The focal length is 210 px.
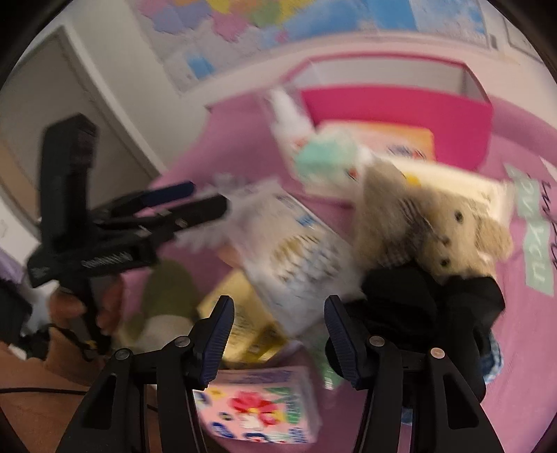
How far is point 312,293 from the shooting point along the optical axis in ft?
0.520

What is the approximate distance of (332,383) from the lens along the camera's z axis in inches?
4.69

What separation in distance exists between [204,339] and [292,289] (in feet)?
0.306

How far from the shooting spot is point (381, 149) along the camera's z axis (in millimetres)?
152

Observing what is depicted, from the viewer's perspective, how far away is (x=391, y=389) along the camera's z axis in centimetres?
4.8

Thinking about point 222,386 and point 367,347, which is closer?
point 367,347

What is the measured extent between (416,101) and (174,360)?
0.853 feet

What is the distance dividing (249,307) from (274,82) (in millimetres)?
507

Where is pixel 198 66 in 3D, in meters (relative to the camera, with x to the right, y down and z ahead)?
(-0.244, -0.530, 0.446)

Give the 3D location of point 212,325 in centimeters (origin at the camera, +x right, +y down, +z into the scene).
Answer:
(-3.1, 3.7, 9.0)

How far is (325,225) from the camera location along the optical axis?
19.1 cm

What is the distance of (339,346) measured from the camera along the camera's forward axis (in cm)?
8.3

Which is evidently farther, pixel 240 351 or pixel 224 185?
pixel 224 185

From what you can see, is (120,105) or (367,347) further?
(120,105)

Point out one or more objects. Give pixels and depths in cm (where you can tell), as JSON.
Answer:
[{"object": "green plush", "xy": [166, 292]}, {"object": "cotton-swab bag", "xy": [295, 244]}, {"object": "floral tissue pack", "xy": [264, 408], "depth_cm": 9.3}, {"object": "beige teddy bear", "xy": [435, 215], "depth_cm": 10.0}]

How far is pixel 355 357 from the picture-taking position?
0.220 ft

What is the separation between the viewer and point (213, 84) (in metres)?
0.495

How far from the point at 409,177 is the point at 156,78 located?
94.3 cm
